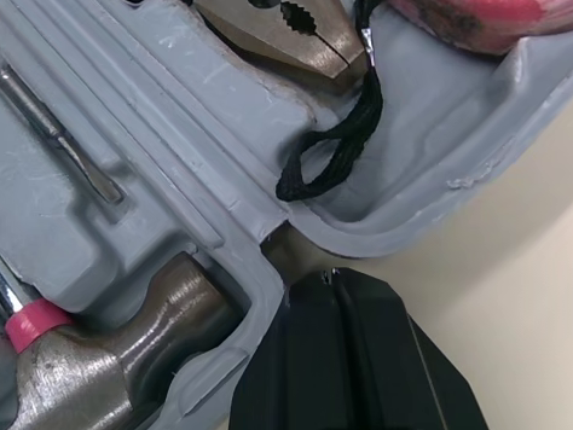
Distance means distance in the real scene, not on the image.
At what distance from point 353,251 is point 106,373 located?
0.06 metres

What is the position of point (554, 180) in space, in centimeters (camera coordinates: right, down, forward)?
(5.8, -0.7, 10.4)

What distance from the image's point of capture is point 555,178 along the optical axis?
0.10 meters

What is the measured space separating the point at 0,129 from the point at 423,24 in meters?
0.10

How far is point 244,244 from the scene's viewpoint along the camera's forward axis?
0.312ft

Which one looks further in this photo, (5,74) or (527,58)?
(5,74)

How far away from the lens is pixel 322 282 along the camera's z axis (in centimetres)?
9.3

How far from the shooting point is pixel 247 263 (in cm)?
9.4

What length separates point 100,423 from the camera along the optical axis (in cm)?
9.3

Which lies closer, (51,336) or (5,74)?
(51,336)

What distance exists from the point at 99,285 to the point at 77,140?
0.04m

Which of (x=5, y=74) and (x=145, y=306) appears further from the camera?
(x=5, y=74)

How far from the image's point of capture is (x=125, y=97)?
110mm

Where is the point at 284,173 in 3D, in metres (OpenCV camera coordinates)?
(0.000, -0.008, 0.098)

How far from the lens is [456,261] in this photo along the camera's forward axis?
0.10 meters

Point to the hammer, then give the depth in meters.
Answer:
(53, 402), 0.094 meters

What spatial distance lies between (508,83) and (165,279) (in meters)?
0.08

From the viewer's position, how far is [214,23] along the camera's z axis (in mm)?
114
